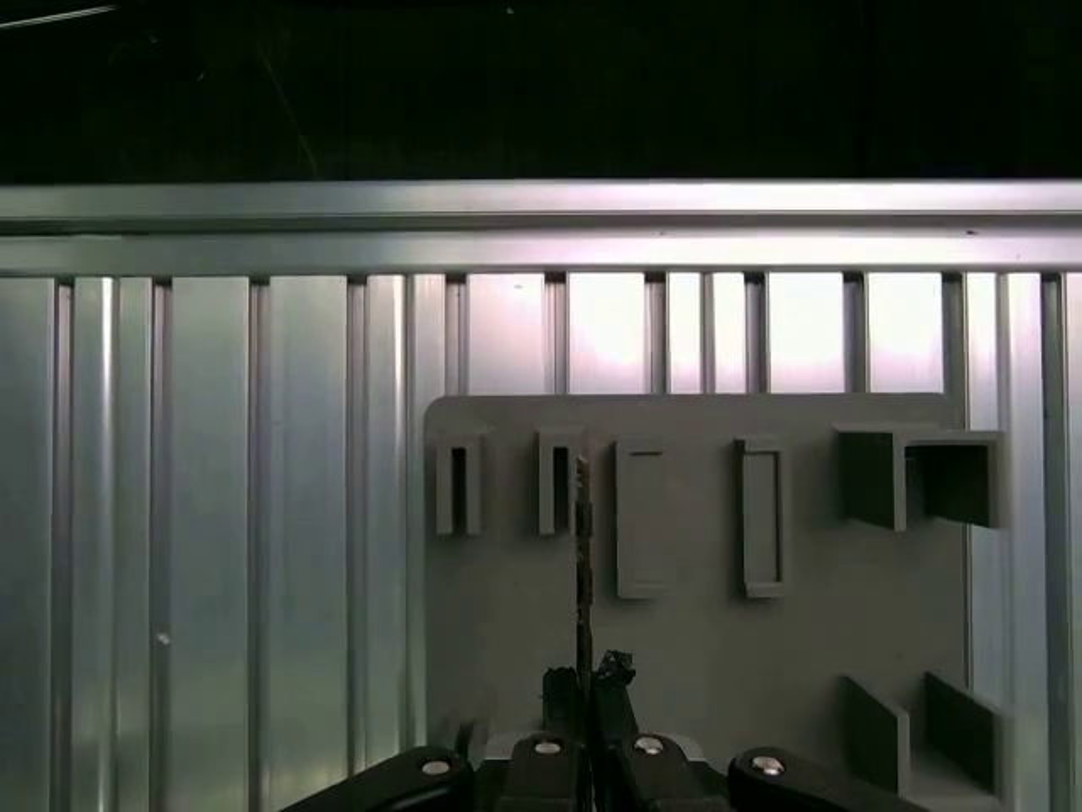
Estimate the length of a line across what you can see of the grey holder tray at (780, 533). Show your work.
Physical span ≈ 20.8 cm
Opposite edges: (426, 602), (964, 602)
Apparent span = 964 − 426 = 538 px
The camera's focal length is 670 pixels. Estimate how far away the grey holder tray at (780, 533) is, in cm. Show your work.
Depth = focal length × physical span / apparent span = 670 × 20.8 / 538 = 25.9 cm
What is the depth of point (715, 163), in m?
1.002
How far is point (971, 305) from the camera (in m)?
0.265
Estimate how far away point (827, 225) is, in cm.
26.6
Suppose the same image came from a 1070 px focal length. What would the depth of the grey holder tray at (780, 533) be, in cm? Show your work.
Depth = focal length × physical span / apparent span = 1070 × 20.8 / 538 = 41.4 cm
